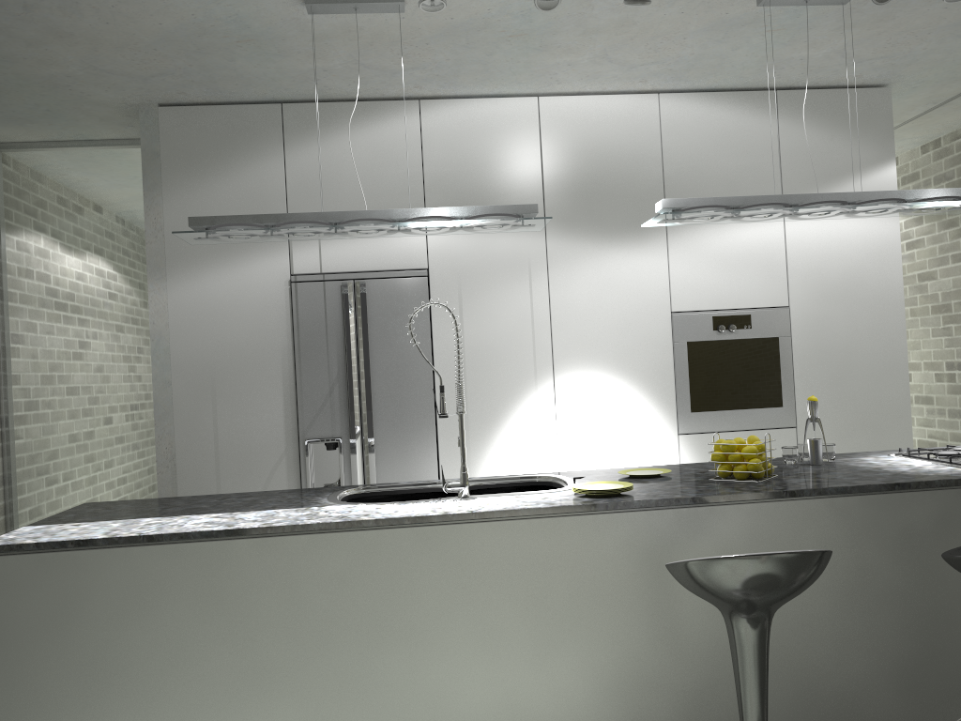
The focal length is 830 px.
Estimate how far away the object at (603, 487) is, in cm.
297.9
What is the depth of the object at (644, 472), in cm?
340.6
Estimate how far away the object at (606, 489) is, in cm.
297.9
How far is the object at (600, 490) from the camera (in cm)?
297.9
